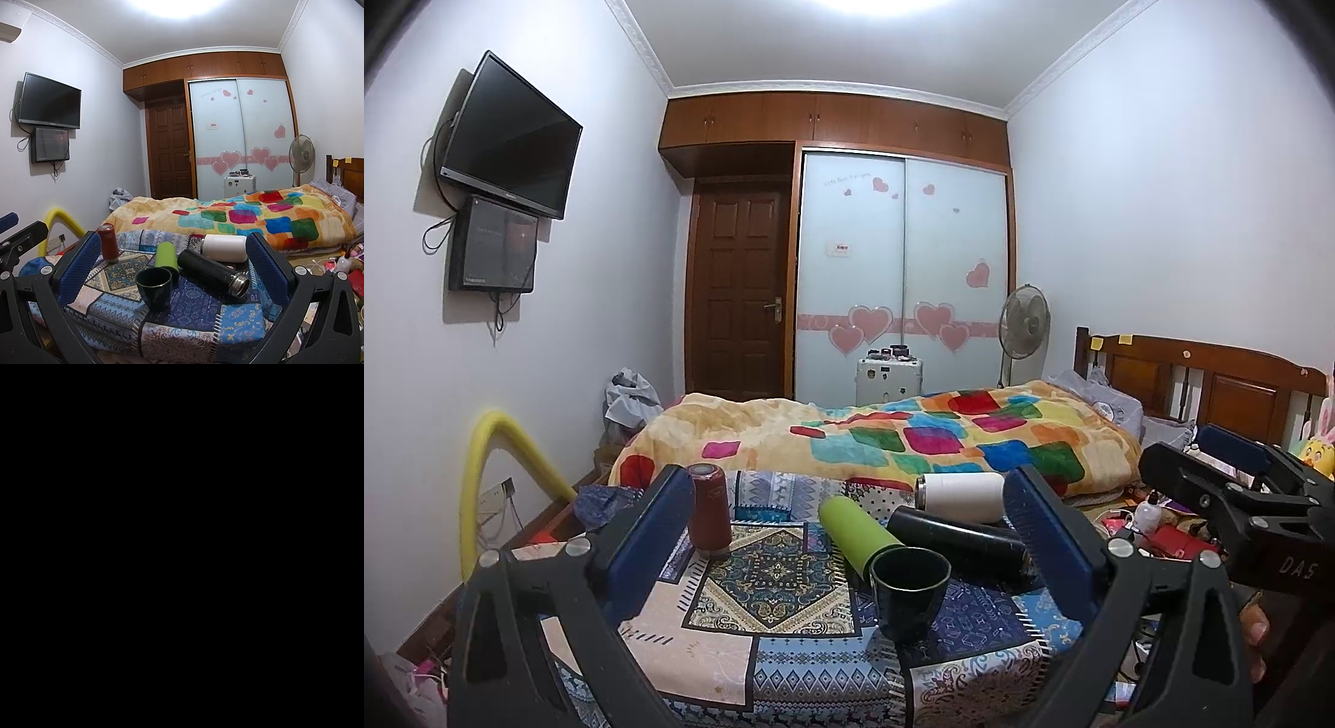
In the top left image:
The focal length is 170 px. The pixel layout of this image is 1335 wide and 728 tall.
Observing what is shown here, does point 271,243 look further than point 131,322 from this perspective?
Yes

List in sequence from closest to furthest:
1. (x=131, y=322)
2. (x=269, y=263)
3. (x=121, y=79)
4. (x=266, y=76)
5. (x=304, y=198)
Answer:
(x=269, y=263) < (x=131, y=322) < (x=304, y=198) < (x=266, y=76) < (x=121, y=79)

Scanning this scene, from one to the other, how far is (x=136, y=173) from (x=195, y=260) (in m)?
2.65

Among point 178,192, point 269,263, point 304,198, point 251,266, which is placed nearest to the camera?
point 269,263

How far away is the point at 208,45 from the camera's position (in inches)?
78.11

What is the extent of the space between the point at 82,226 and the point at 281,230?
1.75m

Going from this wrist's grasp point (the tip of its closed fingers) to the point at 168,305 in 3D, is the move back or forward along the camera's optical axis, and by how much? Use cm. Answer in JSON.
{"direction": "forward", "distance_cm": 17.1}

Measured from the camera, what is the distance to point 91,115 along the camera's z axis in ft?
5.73

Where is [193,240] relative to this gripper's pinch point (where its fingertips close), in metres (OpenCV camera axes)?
(0.058, 0.224, 0.628)

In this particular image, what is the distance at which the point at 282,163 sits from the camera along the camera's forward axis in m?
2.11

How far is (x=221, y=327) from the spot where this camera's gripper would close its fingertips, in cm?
27.4

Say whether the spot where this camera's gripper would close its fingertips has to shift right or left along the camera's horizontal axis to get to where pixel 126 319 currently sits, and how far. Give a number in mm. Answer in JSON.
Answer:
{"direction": "left", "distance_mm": 105}

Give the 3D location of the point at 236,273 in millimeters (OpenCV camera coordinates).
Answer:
(123, 201, 331)

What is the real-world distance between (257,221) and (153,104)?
9.559 feet

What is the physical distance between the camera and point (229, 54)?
2012 mm

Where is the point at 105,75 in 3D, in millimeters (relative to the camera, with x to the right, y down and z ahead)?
(-1054, -1500, 1916)

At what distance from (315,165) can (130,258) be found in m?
2.12

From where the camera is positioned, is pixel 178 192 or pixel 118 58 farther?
pixel 178 192

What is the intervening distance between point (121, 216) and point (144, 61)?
252.3cm

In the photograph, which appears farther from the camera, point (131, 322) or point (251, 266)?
point (251, 266)

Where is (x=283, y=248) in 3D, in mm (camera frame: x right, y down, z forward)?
(494, 315, 691)

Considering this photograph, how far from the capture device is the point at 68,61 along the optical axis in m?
1.21

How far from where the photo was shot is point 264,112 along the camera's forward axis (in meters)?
2.08

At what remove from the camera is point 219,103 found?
2.22 metres

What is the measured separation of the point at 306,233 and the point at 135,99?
126.27 inches

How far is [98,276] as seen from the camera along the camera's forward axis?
41.5 cm

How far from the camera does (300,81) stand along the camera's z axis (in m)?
1.55
